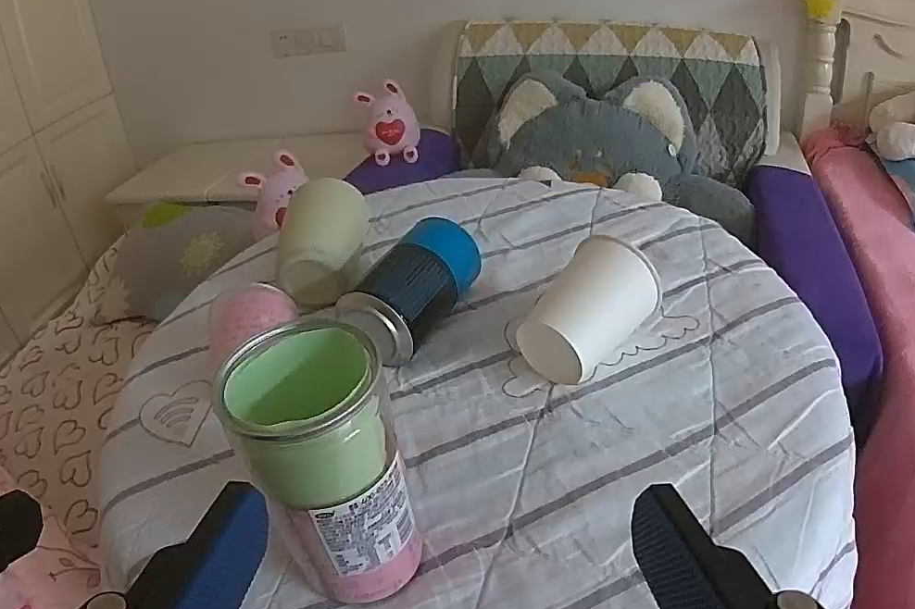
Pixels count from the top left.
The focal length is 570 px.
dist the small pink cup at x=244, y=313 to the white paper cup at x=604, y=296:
24.2cm
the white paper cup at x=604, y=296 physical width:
6.0cm
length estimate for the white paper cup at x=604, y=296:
10.6cm
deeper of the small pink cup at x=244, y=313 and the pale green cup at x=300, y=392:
the small pink cup
